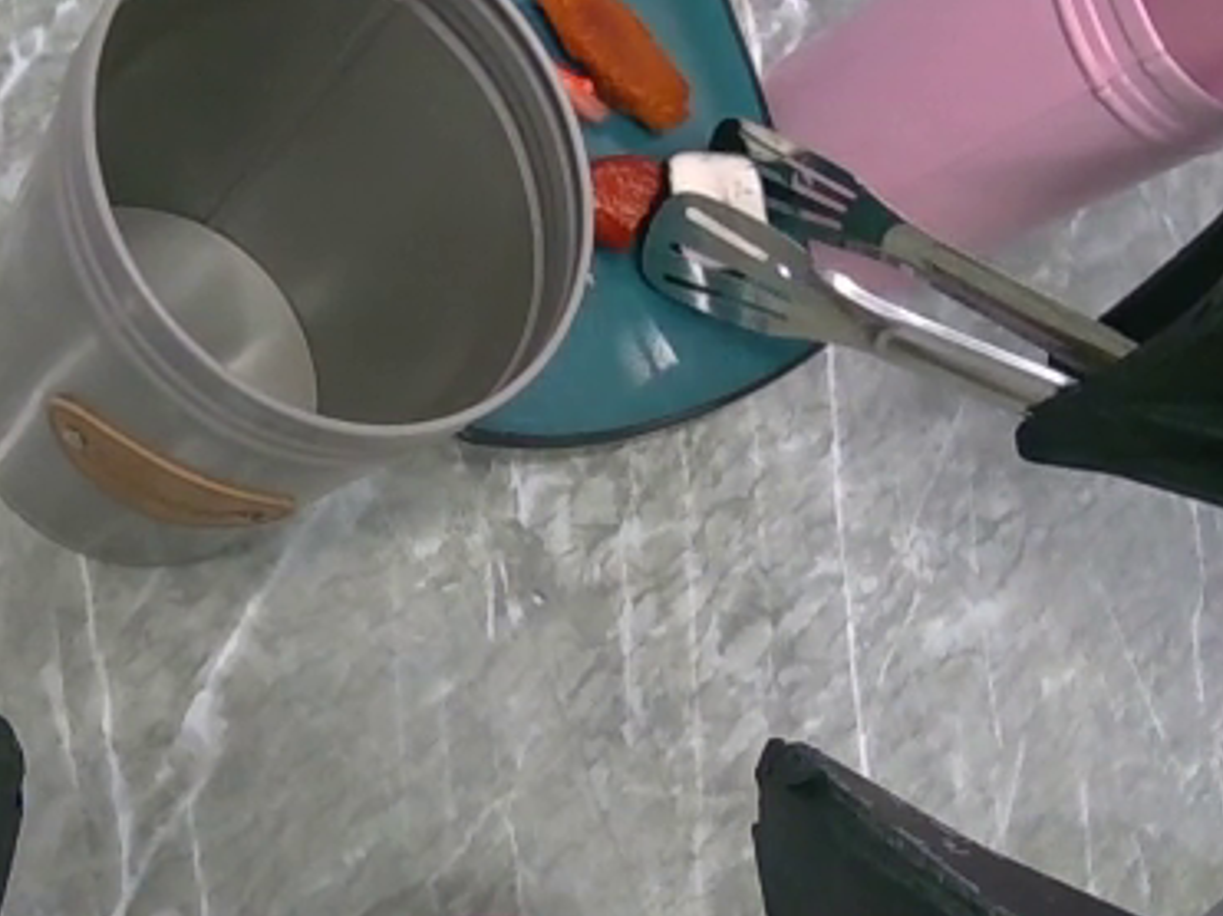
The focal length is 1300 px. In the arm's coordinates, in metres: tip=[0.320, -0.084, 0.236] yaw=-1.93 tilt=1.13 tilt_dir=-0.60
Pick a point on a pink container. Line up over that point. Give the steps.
Pink container: pixel (1122, 18)
Going straight down, the gripper lands at: (34, 811)
Error right in the picture ~ 0.278 m
Error up in the picture ~ 0.242 m
Picture right, in the arm's axes = (cos(yaw), sin(yaw)) = (cos(-1.93), sin(-1.93)) = (-0.352, -0.936)
Picture up, in the arm's axes = (-sin(yaw), cos(yaw)) = (0.936, -0.352)
Move = error right * picture right + error up * picture up = 0.278 * (-0.352, -0.936) + 0.242 * (0.936, -0.352) = (0.129, -0.345) m
Target = tip + move = (0.320, -0.084) + (0.129, -0.345) = (0.449, -0.429) m
Length of the move = sqrt(0.129**2 + (-0.345)**2) = 0.368 m
Lined up before moving (within 0.02 m)? 0.368 >= 0.02, so no
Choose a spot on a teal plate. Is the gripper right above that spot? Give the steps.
Teal plate: pixel (647, 364)
Going straight down, the gripper lands at: (34, 811)
Error right in the picture ~ 0.189 m
Error up in the picture ~ 0.156 m
Picture right, in the arm's axes = (cos(yaw), sin(yaw)) = (cos(-1.93), sin(-1.93)) = (-0.352, -0.936)
Picture up, in the arm's axes = (-sin(yaw), cos(yaw)) = (0.936, -0.352)
Move = error right * picture right + error up * picture up = 0.189 * (-0.352, -0.936) + 0.156 * (0.936, -0.352) = (0.079, -0.232) m
Target = tip + move = (0.320, -0.084) + (0.079, -0.232) = (0.399, -0.316) m
Length of the move = sqrt(0.079**2 + (-0.232)**2) = 0.245 m
Lined up (within 0.02 m)? 0.245 >= 0.02, so no
